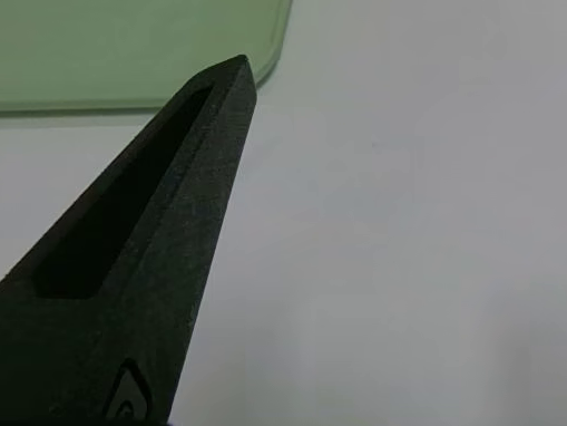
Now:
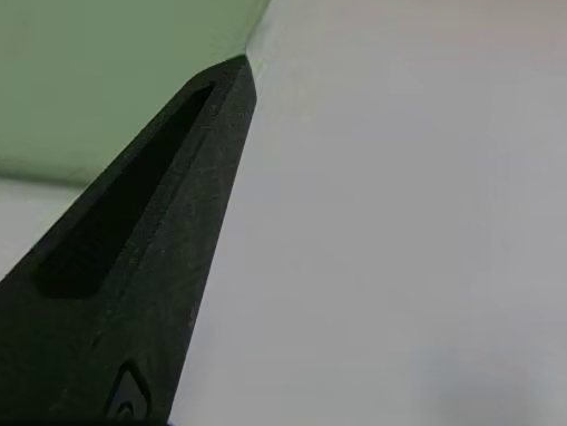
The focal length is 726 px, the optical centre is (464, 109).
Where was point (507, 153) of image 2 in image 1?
[537, 22]
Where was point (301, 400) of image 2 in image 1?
[393, 246]
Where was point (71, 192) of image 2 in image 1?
hidden
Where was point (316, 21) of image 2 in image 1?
out of view
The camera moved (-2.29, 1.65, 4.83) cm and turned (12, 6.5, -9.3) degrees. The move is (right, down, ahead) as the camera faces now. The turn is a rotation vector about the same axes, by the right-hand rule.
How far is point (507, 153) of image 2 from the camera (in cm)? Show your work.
In image 1: (537, 22)
Lens distortion: small
With the camera's turn undone = (537, 22) rotated by (-12, -6.5, 9.3) degrees = (455, 180)
Disparity in x = 455 - 507 = -52 px
Pixels from centre = 455 - 464 = -9 px
Depth = (focal length × move right - pixels from centre × move ahead) / disparity = (726 × (-2.29) - (-9) × 4.83) / (-52) = (-1662.54 - (-43.47)) / (-52) = -1619.07 / (-52) = 31.1 cm
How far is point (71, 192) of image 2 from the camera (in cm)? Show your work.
In image 1: hidden, so can't triangulate
Estimated depth ≈ 25.9 cm
